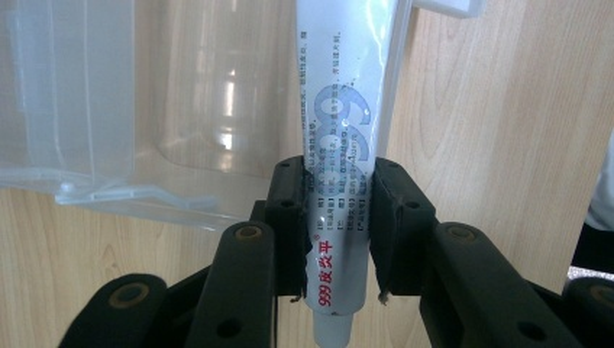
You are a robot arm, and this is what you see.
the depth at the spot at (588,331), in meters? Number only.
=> 0.057
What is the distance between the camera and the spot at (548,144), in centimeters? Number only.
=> 23.5
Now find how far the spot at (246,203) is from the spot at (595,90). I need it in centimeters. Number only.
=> 27.7
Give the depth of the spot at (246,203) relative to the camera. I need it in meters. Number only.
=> 0.275
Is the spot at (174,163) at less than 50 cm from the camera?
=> Yes.
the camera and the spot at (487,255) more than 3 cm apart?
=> Yes.
